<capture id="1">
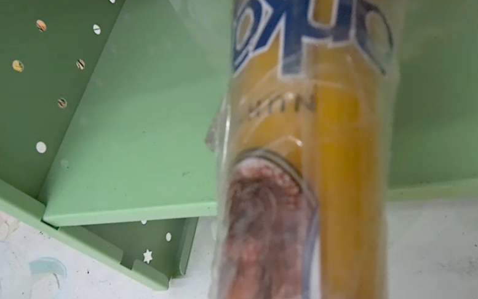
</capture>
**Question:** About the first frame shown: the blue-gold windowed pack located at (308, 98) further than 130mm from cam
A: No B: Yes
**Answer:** A: No

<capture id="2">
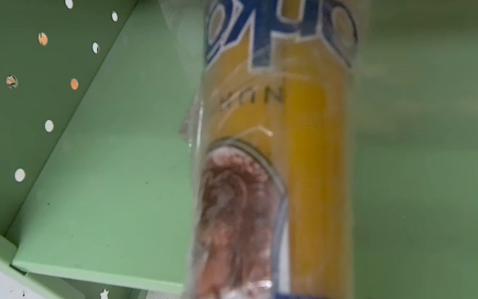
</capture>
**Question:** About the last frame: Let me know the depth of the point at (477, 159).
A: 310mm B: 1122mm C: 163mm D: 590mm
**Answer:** C: 163mm

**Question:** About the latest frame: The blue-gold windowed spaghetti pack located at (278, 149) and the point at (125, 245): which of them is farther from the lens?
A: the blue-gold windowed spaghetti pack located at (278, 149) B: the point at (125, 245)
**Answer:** B: the point at (125, 245)

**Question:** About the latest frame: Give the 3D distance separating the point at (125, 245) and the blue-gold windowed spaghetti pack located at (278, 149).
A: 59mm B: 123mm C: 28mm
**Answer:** B: 123mm

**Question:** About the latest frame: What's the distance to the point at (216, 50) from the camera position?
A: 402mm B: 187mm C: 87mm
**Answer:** C: 87mm

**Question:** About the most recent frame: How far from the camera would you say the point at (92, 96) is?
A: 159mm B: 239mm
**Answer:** B: 239mm

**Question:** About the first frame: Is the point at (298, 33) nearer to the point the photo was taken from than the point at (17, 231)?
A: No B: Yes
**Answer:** B: Yes

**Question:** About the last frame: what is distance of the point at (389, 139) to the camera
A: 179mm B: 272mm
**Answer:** A: 179mm

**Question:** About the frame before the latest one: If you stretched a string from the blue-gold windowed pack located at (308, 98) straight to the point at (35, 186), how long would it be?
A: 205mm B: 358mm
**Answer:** A: 205mm

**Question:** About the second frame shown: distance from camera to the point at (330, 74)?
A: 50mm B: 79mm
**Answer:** B: 79mm

